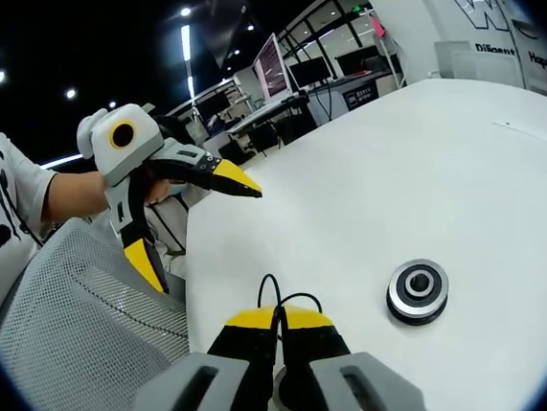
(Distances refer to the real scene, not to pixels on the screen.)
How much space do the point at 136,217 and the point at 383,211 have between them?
9.32 inches

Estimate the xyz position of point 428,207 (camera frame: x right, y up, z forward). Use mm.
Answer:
(153, -1, 158)

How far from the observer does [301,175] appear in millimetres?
348

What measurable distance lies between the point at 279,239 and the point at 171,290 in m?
0.16

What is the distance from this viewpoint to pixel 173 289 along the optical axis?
0.23 metres

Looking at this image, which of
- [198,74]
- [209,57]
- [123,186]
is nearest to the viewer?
[123,186]

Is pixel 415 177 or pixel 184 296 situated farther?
pixel 184 296

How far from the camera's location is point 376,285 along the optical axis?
0.13 meters

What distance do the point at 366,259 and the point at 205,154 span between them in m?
0.18

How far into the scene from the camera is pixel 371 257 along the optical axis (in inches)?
6.06

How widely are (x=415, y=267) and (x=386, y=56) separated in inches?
98.94

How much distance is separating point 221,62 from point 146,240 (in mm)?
977

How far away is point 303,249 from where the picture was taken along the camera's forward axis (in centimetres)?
20.2

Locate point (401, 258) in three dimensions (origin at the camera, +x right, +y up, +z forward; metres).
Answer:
(0.104, -0.042, 0.136)

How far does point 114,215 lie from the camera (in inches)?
5.71

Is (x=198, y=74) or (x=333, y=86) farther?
(x=198, y=74)

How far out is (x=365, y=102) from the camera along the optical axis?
1.78 meters

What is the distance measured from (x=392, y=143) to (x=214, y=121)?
360.3cm

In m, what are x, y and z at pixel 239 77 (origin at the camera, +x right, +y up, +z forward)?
(-0.782, 3.047, 4.082)

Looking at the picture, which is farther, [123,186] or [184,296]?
[184,296]

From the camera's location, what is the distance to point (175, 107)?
14.031 feet

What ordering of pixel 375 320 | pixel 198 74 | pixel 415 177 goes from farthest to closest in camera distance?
pixel 198 74, pixel 415 177, pixel 375 320

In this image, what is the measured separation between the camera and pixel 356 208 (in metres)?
0.21
